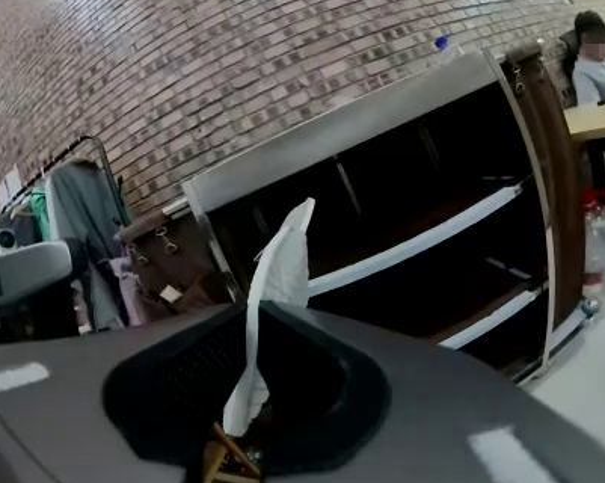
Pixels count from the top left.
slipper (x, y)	not in this picture
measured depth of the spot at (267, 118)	80.3 cm
